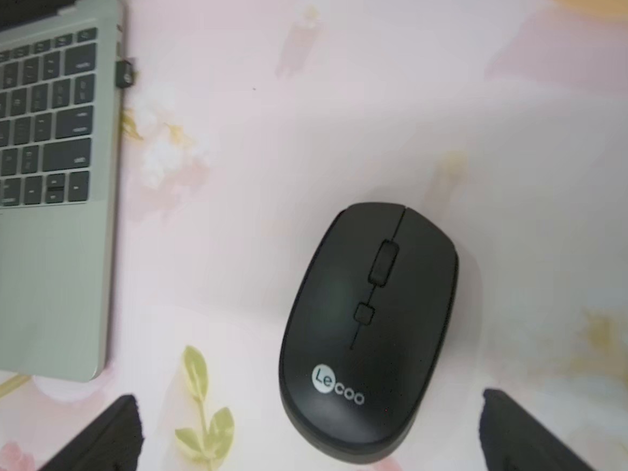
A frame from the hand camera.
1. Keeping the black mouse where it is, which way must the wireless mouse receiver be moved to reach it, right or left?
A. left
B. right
B. right
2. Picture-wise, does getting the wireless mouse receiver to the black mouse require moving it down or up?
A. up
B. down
B. down
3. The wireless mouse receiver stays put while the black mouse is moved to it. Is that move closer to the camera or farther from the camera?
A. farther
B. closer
A. farther
